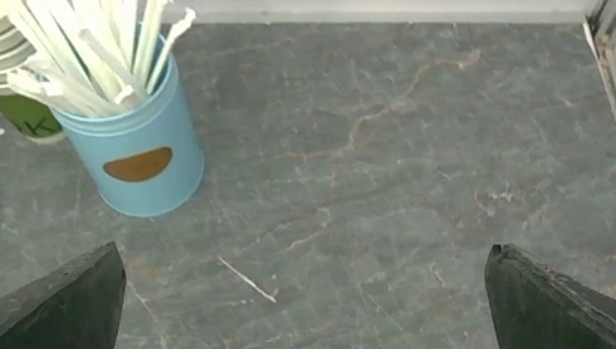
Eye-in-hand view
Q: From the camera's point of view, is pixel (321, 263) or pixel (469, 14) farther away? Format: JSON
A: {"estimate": "pixel (469, 14)"}
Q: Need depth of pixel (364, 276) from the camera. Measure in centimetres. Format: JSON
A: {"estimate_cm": 57.9}
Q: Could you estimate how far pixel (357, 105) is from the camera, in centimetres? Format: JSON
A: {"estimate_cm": 67.9}
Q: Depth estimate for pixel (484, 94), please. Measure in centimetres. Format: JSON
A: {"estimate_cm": 68.3}
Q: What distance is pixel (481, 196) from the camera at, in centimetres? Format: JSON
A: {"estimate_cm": 62.0}
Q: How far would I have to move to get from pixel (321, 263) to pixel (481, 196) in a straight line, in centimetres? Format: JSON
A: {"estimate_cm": 16.9}
